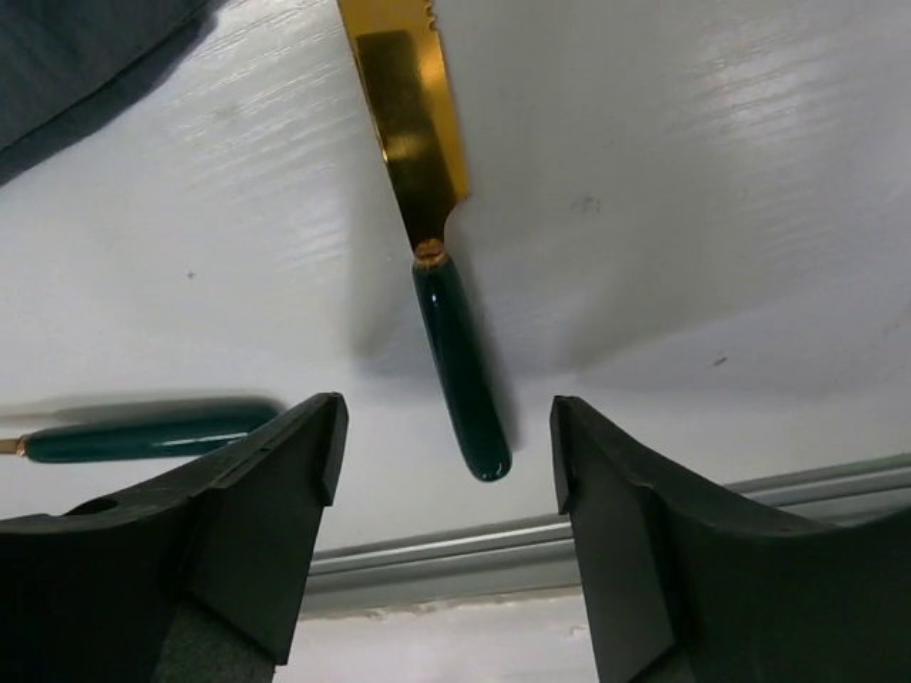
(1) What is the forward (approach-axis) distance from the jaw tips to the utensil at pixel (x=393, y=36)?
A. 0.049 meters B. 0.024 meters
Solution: B. 0.024 meters
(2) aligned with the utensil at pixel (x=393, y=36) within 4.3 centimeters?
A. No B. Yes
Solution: A. No
